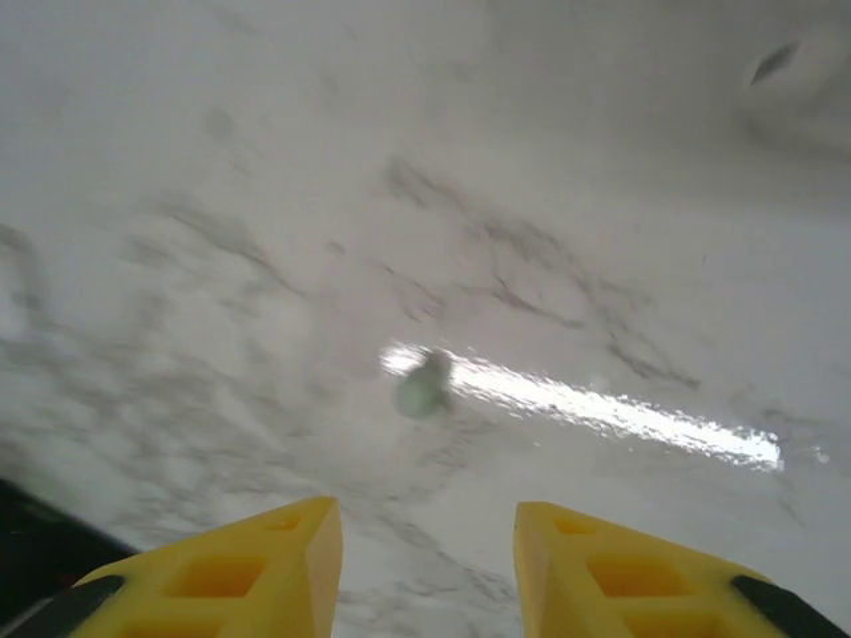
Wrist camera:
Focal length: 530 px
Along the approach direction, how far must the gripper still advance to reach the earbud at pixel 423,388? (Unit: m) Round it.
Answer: That'd be 0.10 meters.
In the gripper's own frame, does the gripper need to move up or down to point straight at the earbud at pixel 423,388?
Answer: The gripper should go down.
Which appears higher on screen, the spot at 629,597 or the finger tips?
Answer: In the shot, the finger tips appear higher than the spot at 629,597.
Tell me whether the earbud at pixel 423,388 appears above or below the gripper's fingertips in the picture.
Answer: In the picture, the earbud at pixel 423,388 is above the gripper's fingertips.
